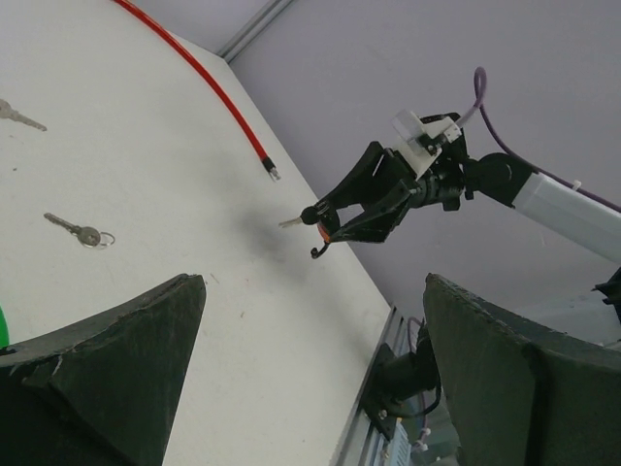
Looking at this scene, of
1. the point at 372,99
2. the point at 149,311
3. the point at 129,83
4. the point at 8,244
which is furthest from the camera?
the point at 372,99

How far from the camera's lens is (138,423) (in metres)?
0.098

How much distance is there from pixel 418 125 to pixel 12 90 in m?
0.399

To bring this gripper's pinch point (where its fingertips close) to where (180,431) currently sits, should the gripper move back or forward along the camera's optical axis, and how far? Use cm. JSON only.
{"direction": "forward", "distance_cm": 13.4}

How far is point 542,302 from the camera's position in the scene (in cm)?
79.8

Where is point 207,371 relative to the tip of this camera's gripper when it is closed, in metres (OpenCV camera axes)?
(-0.092, 0.101, 0.187)

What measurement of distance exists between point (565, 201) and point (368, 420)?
14.93 inches

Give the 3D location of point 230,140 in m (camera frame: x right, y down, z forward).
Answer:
(-0.140, -0.168, 0.660)

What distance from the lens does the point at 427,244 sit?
0.855 m

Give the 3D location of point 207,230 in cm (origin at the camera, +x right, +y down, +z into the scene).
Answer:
(-12.4, -0.7, 45.5)

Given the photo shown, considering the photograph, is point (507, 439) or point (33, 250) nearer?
point (507, 439)

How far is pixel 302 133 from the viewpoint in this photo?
0.901 metres

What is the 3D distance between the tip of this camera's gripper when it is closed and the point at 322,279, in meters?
0.501

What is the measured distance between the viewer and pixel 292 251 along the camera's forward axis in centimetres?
61.0

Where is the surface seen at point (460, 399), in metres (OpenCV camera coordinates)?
(0.044, 0.047, 0.110)

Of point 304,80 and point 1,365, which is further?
point 304,80

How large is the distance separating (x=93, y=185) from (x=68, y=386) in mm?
327

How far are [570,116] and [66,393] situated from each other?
2.952 feet

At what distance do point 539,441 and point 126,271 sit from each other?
0.325m

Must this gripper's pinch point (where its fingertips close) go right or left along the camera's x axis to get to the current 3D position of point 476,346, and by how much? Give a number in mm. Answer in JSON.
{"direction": "right", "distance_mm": 43}

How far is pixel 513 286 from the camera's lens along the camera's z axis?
80.6cm

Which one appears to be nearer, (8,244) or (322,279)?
(8,244)

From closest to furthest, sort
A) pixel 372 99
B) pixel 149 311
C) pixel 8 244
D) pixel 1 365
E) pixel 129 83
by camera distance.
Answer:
pixel 1 365
pixel 149 311
pixel 8 244
pixel 129 83
pixel 372 99

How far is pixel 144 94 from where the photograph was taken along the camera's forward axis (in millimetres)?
508

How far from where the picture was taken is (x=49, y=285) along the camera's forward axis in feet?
0.866

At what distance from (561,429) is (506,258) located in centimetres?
82.7

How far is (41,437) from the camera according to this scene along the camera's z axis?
6.6cm
